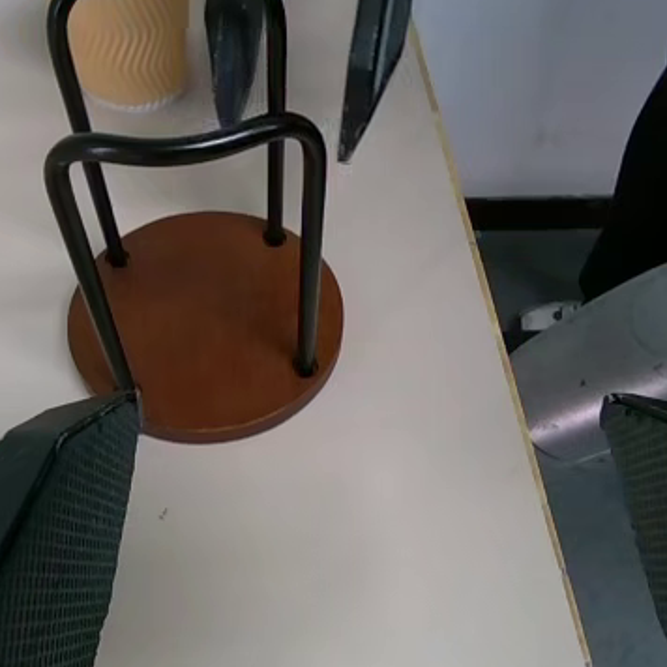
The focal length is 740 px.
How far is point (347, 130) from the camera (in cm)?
23.7
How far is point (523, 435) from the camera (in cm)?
27.1
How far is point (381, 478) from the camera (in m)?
0.261
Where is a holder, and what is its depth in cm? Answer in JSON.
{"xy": [207, 291], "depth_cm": 29.0}
